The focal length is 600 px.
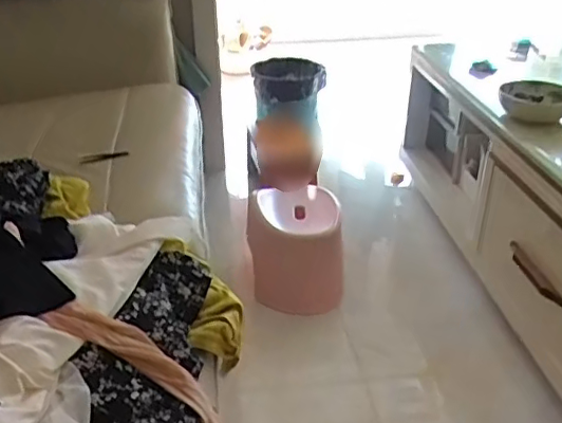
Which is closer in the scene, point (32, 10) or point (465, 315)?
point (465, 315)

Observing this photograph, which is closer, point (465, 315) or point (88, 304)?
point (88, 304)

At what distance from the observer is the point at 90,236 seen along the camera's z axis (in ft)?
2.546

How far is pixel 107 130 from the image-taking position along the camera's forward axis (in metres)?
1.437

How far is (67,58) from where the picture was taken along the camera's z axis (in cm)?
152.8

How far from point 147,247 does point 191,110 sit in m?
0.822

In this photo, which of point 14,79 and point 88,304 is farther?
point 14,79

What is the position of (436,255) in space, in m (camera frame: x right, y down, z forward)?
(0.369, 0.104, 1.425)

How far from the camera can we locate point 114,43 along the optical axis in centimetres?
147.6

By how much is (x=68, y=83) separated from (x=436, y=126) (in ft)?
3.193

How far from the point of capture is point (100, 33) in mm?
1454

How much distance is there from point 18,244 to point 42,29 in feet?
3.146

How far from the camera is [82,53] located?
1.511 metres

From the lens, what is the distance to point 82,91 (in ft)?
5.262

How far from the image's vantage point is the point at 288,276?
1374mm

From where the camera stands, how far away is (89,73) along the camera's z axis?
5.109 ft

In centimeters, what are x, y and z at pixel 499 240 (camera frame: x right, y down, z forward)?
(49.0, 6.5, 135.2)

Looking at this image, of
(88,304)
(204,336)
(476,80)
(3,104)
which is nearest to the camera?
(88,304)

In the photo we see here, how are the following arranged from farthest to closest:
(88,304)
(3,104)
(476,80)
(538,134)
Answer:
1. (3,104)
2. (476,80)
3. (538,134)
4. (88,304)

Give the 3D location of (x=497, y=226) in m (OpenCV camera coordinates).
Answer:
(0.479, 0.034, 1.333)

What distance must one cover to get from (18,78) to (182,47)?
445 mm

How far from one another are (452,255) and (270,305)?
440mm

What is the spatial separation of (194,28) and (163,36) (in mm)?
216
